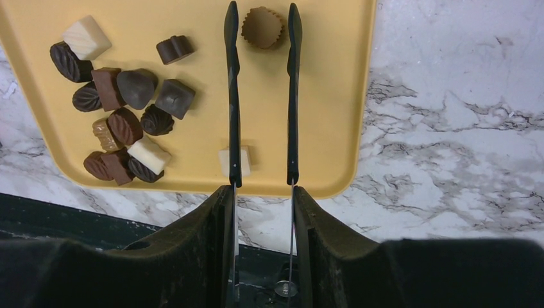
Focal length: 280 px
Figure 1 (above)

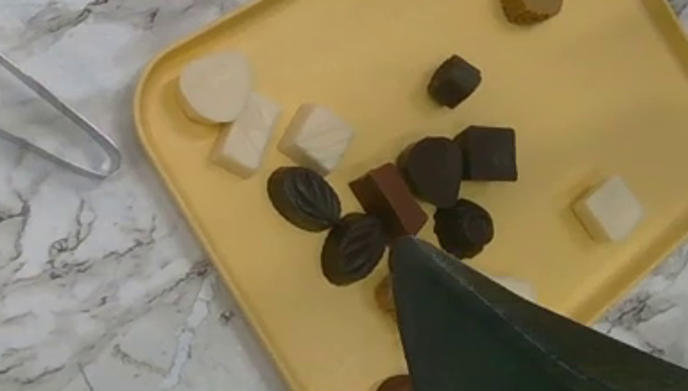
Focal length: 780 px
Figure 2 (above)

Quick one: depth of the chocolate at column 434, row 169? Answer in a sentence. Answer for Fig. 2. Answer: The camera sees the chocolate at column 434, row 169 at a depth of 37.6 cm.
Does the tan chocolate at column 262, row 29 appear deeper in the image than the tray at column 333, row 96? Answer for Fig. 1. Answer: no
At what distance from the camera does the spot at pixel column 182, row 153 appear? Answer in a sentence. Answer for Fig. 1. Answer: As far as I can tell, the spot at pixel column 182, row 153 is 27.9 cm from the camera.
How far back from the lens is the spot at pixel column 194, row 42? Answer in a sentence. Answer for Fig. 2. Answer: The range from the camera to the spot at pixel column 194, row 42 is 34.2 cm.
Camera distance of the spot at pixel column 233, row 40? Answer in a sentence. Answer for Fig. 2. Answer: The range from the camera to the spot at pixel column 233, row 40 is 35.8 cm.
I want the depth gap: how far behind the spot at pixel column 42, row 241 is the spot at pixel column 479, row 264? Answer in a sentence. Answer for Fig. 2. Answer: The distance from the camera to the spot at pixel column 479, row 264 exceeds that to the spot at pixel column 42, row 241 by 9.4 cm.
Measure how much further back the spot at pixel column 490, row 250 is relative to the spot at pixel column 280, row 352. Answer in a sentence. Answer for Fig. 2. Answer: The additional distance from the camera to the spot at pixel column 490, row 250, beyond the spot at pixel column 280, row 352, is 5.8 cm.
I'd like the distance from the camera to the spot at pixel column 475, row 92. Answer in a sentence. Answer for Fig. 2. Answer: The camera is separated from the spot at pixel column 475, row 92 by 41.6 cm.
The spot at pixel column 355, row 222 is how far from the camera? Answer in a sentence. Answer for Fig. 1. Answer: The range from the camera to the spot at pixel column 355, row 222 is 29.6 cm.
